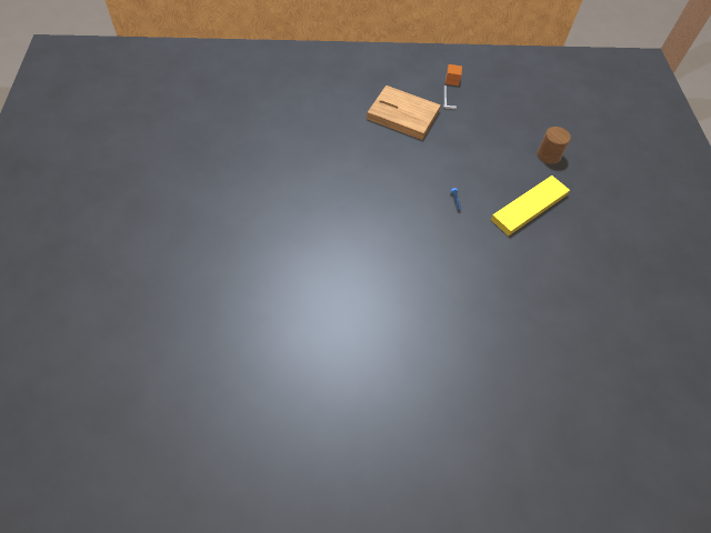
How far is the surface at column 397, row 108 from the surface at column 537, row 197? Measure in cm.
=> 23.3 cm
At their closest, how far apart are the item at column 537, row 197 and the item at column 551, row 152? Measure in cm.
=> 3.0 cm
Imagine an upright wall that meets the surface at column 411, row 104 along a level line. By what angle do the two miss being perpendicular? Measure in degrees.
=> 0°
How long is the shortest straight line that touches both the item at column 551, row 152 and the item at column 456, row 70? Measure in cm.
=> 15.9 cm
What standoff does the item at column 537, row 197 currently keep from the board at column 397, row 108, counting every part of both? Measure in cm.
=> 15.4 cm
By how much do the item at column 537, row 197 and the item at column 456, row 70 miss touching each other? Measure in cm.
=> 20.9 cm
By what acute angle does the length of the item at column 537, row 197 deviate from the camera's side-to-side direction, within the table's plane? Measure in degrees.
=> 38°
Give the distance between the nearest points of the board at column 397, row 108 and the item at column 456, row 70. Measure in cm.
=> 6.0 cm
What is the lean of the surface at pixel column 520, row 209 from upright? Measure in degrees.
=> 90°
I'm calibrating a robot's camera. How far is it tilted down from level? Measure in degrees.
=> 57°
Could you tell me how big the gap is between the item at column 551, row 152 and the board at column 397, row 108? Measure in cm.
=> 14.9 cm
